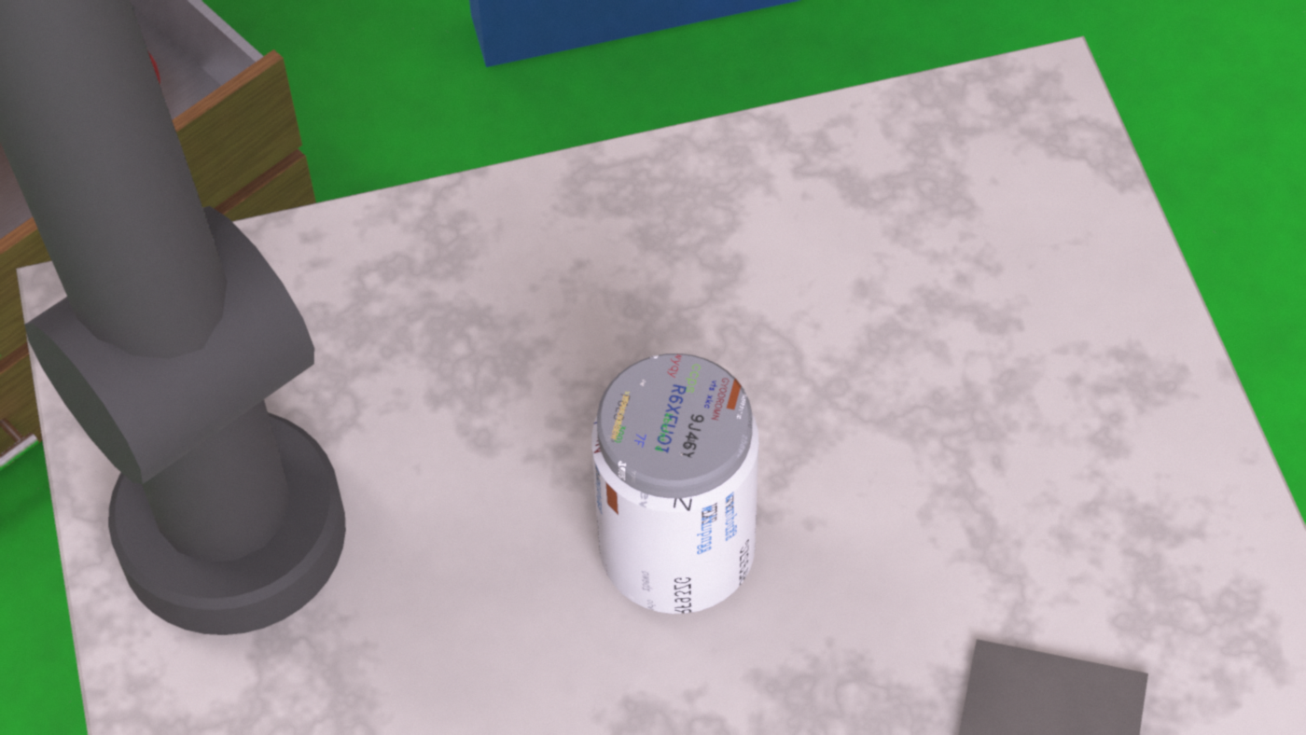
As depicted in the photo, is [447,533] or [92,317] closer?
[92,317]

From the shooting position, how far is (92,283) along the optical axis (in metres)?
1.04

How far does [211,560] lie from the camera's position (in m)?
1.23

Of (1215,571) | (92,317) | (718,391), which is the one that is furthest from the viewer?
(1215,571)

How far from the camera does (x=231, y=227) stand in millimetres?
1110

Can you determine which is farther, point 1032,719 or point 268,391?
point 1032,719

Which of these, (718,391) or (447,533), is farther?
(447,533)

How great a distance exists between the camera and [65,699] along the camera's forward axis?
202.2 cm

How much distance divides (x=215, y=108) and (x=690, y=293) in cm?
78.0

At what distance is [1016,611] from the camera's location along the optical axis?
4.094 ft

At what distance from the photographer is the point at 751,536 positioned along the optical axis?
1230 millimetres

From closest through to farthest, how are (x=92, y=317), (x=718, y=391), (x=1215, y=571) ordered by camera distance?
(x=92, y=317) < (x=718, y=391) < (x=1215, y=571)

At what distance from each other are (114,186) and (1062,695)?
1.679 feet

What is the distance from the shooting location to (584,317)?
134.4 centimetres

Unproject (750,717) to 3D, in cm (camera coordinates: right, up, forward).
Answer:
(4.6, -16.6, 122.0)

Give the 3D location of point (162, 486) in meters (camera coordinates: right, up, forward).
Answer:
(-0.224, -0.054, 1.176)

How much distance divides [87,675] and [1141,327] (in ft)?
1.84

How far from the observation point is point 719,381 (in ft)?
3.85

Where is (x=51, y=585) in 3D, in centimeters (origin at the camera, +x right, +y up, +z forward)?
(-48.6, -17.6, 207.6)

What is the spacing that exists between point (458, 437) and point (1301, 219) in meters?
1.17

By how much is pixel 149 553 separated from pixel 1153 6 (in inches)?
55.52

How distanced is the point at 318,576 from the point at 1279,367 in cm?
115.4

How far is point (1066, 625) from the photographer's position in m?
1.24
